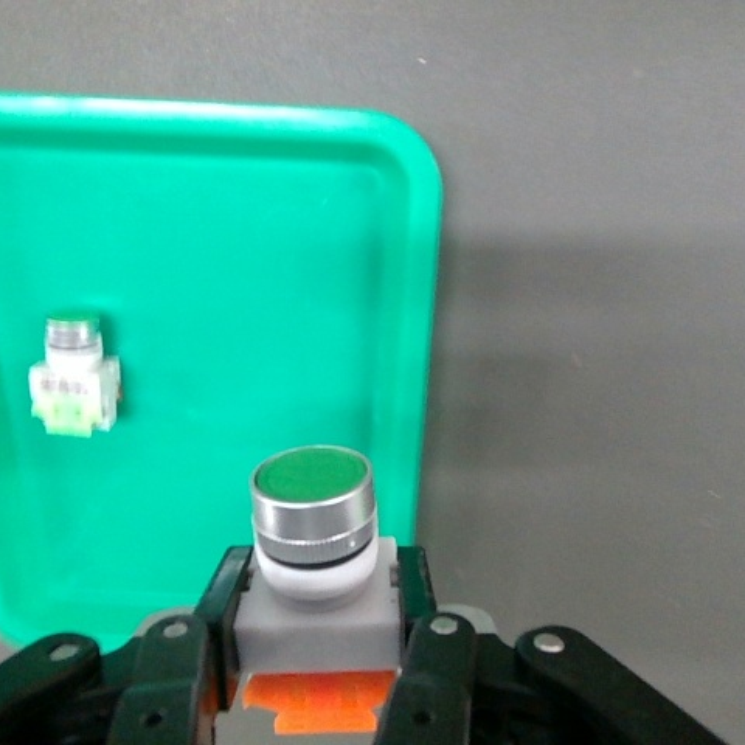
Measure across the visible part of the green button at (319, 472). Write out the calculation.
True size ≈ 2.5 cm
Edge pixels: (256, 480), (367, 467)
Size in pixels = √((367 - 256)² + (480 - 467)²) = 112 px
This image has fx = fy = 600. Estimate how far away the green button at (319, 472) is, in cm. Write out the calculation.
Distance = focal length · true size / size in pixels = 600 · 2.5 / 112 = 13.4 cm
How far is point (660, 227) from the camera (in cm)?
30.9
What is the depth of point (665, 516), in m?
0.376
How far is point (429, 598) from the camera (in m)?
0.131
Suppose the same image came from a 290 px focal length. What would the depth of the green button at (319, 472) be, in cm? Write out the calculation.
Distance = focal length · true size / size in pixels = 290 · 2.5 / 112 = 6.5 cm
